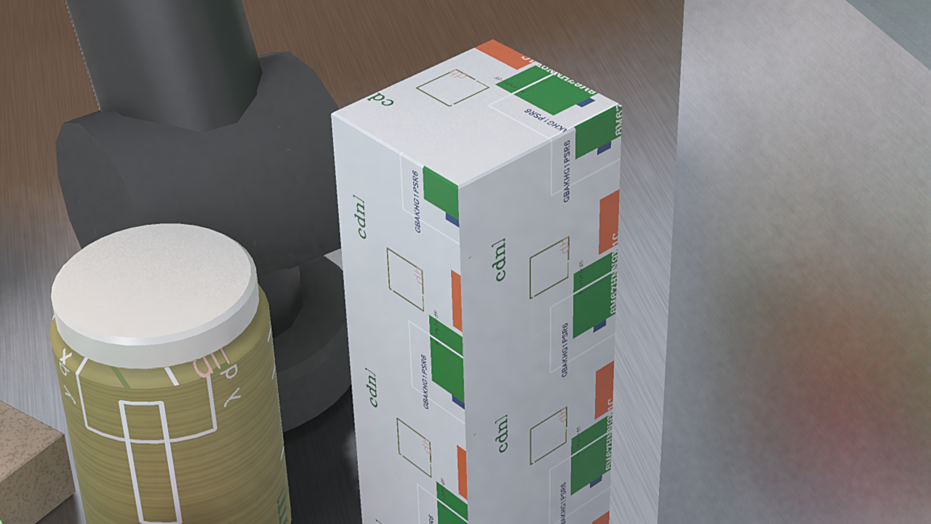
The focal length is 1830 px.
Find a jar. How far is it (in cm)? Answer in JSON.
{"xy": [169, 380], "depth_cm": 68.8}
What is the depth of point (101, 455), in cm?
71.4
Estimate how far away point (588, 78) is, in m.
1.10
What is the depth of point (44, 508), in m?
0.80
